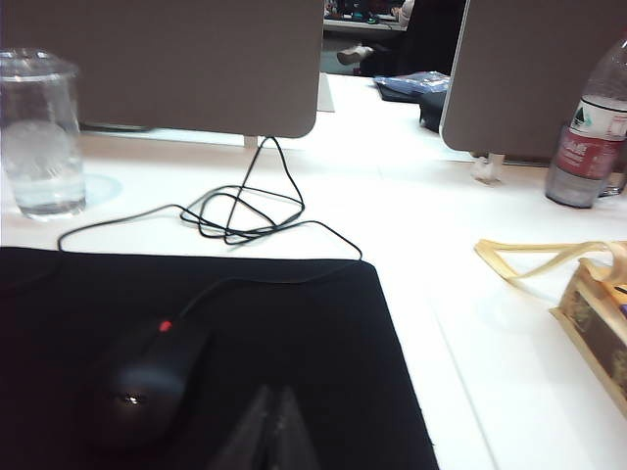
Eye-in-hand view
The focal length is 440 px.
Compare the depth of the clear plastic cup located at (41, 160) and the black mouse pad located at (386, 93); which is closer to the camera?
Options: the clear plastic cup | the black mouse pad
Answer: the clear plastic cup
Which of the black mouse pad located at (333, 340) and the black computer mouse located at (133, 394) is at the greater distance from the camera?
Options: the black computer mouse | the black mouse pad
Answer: the black mouse pad
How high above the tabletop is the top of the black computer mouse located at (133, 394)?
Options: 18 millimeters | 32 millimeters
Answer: 32 millimeters
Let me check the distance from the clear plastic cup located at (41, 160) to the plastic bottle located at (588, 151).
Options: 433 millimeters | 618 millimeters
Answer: 618 millimeters
